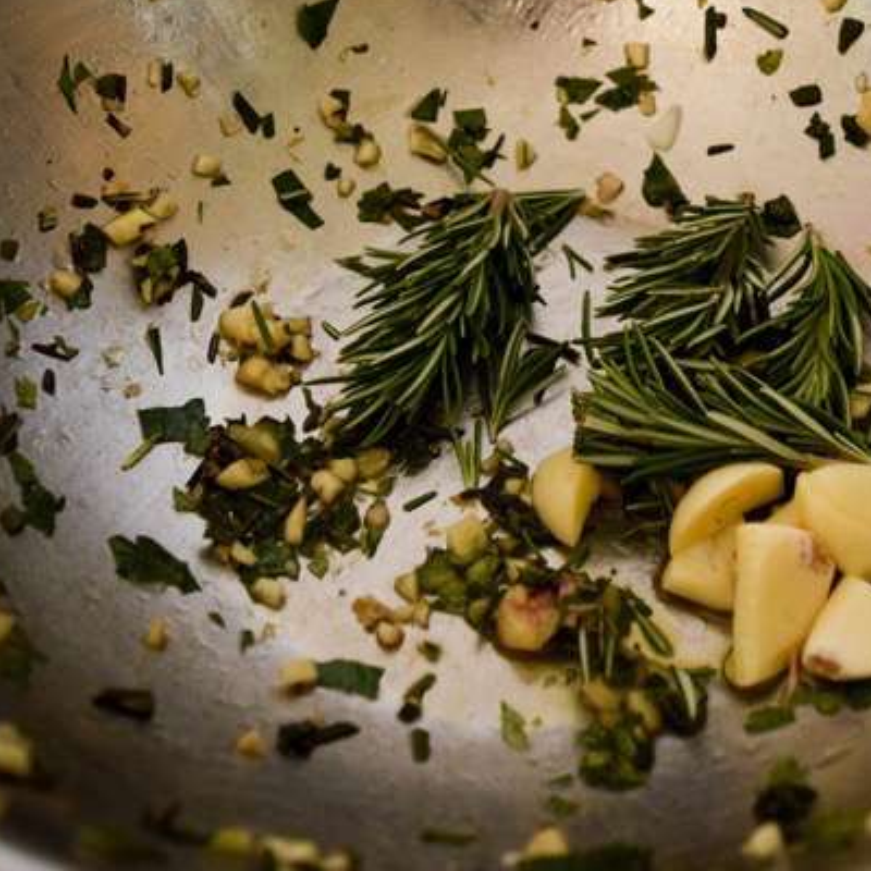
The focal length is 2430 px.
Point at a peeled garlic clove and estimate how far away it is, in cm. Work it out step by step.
Position in the image: (774, 597)
Opposite edges: (752, 684), (791, 528)
Size in the image = √((791 − 752)² + (684 − 528)²) = 161 px
Actual size ≈ 2.4 cm
Distance = focal length × actual size ÷ size in the image = 2430 × 2.4 ÷ 161 = 36.2 cm
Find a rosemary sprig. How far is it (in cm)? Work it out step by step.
Position in the image: (693, 416)
Opposite edges: (573, 401), (867, 449)
Size in the image = √((867 − 573)² + (449 − 401)²) = 298 px
Actual size ≈ 4.7 cm
Distance = focal length × actual size ÷ size in the image = 2430 × 4.7 ÷ 298 = 38.3 cm
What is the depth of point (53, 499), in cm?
38.3
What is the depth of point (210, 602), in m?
0.38
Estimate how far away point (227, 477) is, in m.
0.39
